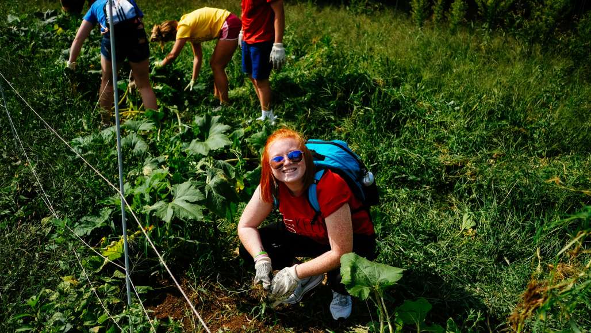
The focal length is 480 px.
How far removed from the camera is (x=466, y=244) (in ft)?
9.95

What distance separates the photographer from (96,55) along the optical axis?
5.01m

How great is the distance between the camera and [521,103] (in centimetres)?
398

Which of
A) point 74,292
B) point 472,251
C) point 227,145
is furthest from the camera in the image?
point 227,145

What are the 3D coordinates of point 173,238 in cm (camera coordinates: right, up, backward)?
(-73, -43, -288)

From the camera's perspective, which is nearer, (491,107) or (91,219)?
(91,219)

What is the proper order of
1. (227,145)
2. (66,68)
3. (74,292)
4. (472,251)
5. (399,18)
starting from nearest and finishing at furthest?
(74,292) → (472,251) → (227,145) → (66,68) → (399,18)

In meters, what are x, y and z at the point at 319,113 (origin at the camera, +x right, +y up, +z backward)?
(0.22, 0.48, -4.29)

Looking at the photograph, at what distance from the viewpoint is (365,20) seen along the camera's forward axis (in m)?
5.99

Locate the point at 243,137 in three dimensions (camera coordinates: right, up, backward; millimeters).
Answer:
(-432, 244, -4004)

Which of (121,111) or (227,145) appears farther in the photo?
(121,111)

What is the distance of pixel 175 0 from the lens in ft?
25.0

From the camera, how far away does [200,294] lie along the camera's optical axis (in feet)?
8.92

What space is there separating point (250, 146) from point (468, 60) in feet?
7.69

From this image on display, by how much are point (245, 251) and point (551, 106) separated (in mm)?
2866

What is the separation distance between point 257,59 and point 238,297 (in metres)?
2.22

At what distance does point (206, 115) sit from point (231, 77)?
164 centimetres

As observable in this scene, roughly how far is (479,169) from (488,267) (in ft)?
2.85

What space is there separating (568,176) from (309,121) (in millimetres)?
2095

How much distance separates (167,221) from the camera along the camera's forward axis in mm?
2623

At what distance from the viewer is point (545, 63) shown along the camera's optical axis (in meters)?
4.54

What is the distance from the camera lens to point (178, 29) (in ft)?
14.6

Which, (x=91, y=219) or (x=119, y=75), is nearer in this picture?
(x=91, y=219)
